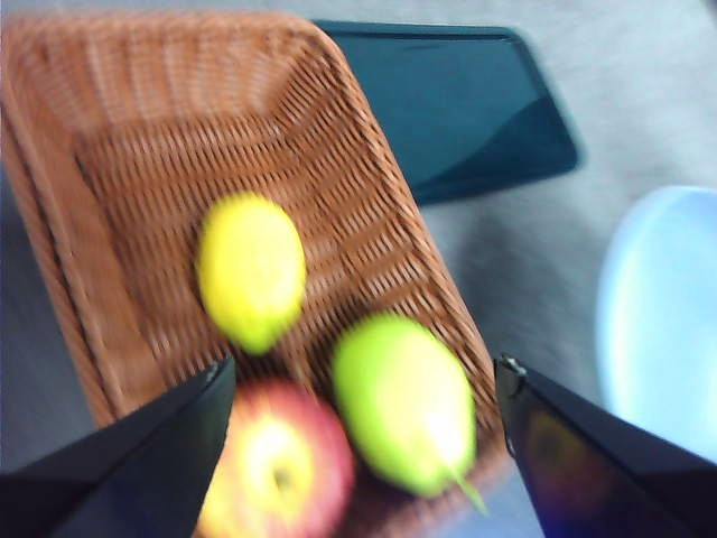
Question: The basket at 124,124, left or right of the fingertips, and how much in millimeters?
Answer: 144 mm to the left

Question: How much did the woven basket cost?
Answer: I can't tell the basket's price from the photo.

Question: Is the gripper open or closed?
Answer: The gripper is open.

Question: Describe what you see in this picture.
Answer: A gripper is reaching over a brown woven basket holding a lemon, a green pear-like fruit and a red and yellow round fruit, with a dark teal tray and a pale blue object beside it on a grey surface.

